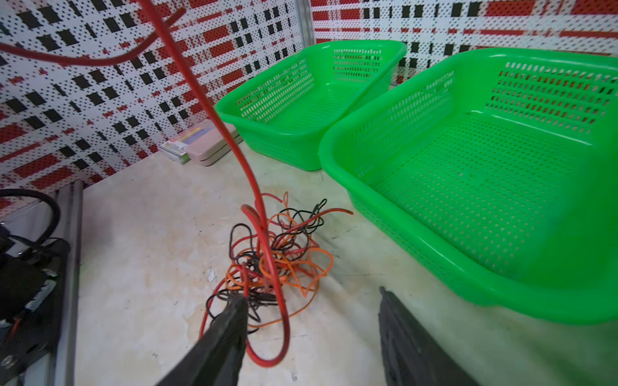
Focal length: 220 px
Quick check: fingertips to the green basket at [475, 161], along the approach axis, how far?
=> 25 centimeters
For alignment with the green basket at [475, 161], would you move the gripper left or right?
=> right
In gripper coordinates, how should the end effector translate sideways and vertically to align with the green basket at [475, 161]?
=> 25 centimeters right and 2 centimeters down
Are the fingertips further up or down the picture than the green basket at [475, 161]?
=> down
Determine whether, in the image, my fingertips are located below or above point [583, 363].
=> above
